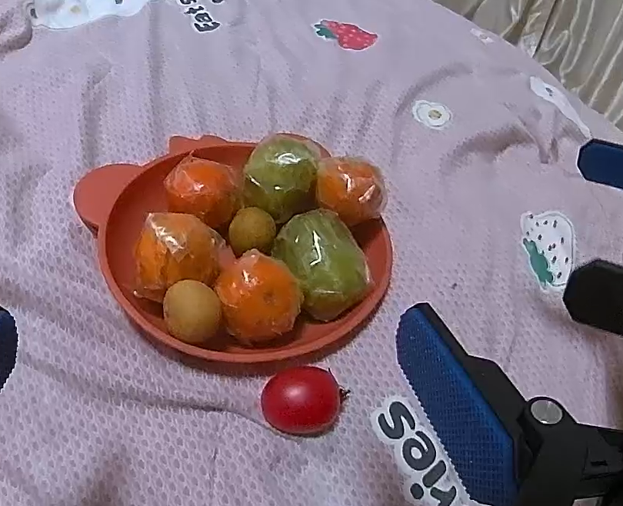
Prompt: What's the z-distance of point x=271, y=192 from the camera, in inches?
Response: 9.9 inches

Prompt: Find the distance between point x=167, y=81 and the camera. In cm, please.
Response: 30.4 centimeters

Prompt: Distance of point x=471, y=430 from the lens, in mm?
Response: 84 millimeters

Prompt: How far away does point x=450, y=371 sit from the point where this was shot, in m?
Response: 0.094 meters

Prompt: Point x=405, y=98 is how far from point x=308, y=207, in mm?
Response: 159 millimeters

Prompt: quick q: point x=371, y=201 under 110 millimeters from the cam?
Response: No

